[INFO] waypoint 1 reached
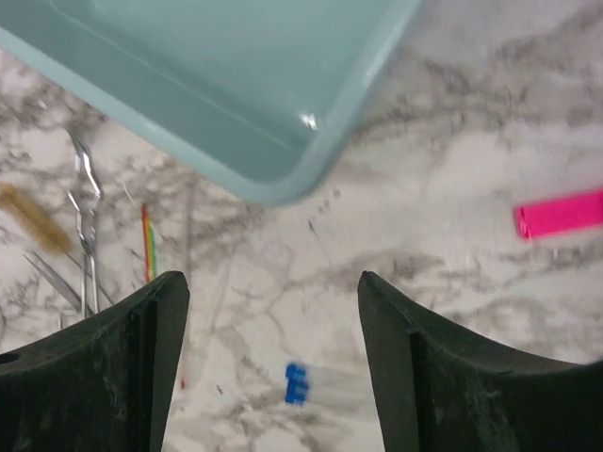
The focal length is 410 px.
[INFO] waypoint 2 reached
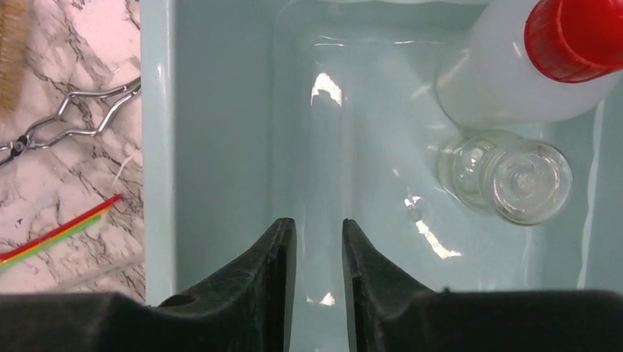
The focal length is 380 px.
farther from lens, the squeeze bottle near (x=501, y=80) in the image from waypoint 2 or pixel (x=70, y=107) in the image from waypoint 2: Pixel (x=70, y=107) in the image from waypoint 2
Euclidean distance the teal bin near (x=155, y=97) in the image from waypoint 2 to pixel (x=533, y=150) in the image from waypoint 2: 149 millimetres
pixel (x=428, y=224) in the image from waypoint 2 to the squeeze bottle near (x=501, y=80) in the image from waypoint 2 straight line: 132 millimetres
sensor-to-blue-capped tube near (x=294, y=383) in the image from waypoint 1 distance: 376 millimetres
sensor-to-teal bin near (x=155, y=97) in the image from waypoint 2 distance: 119 millimetres
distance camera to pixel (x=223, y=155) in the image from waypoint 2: 158 millimetres
